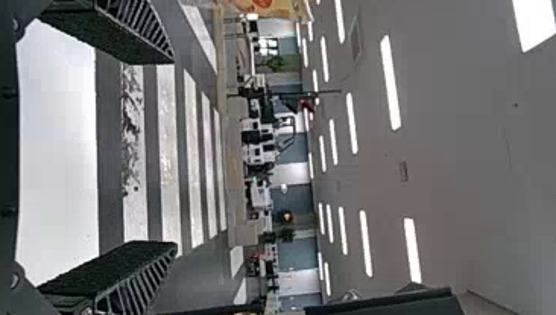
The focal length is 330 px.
| front-most of the surface at (243, 63), the surface at (345, 224) | The surface at (345, 224) |
| farther from lens, the surface at (415, 76) or the surface at (521, 168) | The surface at (415, 76) |
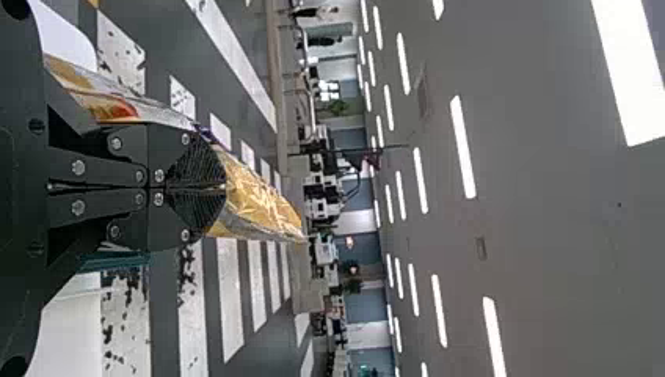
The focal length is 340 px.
| front-most of the surface at (292, 140), the surface at (179, 286) | The surface at (179, 286) |
| farther from lens, the surface at (628, 63) or the surface at (581, 247) | The surface at (581, 247) |
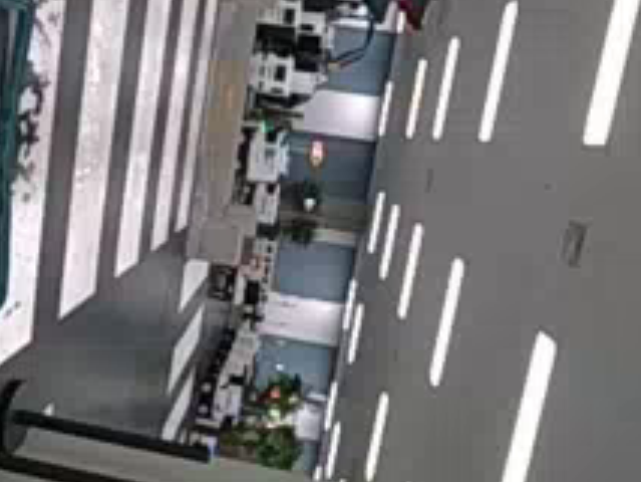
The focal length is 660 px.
| front-most of the surface at (486, 22), the surface at (486, 236) | The surface at (486, 236) |
| farther from lens, the surface at (64, 293) or the surface at (161, 447) | The surface at (64, 293) |
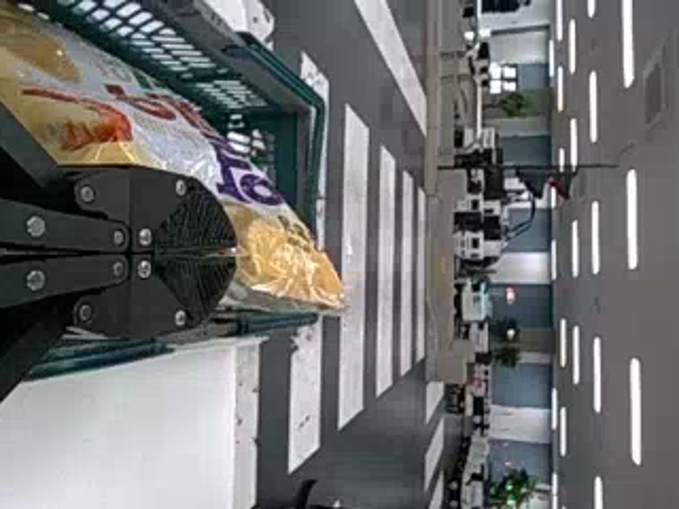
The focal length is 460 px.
| front-most of the surface at (499, 404), the surface at (416, 160) | The surface at (416, 160) |
| farther from lens, the surface at (393, 304) or the surface at (315, 429) | The surface at (393, 304) |
